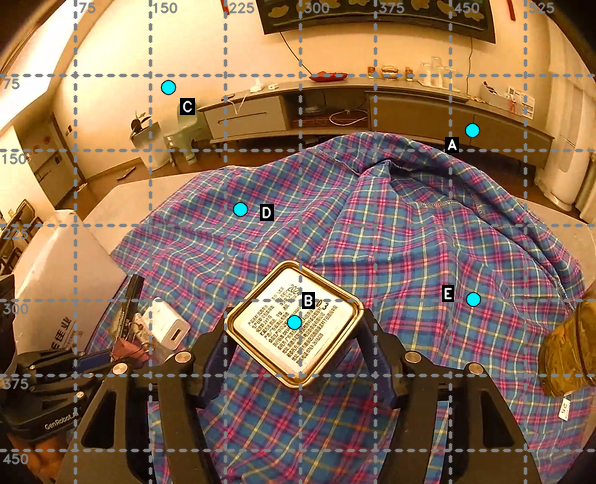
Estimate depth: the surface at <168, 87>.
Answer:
About 1.450 m.
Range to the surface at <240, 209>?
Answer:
About 0.280 m.
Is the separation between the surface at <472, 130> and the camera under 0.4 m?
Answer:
No.
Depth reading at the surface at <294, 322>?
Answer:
About 0.092 m.
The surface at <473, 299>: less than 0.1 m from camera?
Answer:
No.
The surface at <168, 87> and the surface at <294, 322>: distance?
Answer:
About 2.388 m.
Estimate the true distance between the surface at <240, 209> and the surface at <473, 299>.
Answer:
About 0.269 m.
